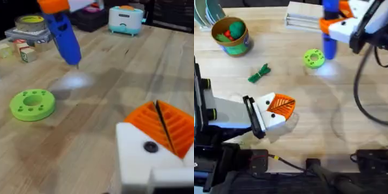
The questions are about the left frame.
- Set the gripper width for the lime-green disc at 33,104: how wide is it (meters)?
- 0.086 meters
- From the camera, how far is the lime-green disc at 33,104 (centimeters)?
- 42.1 centimeters
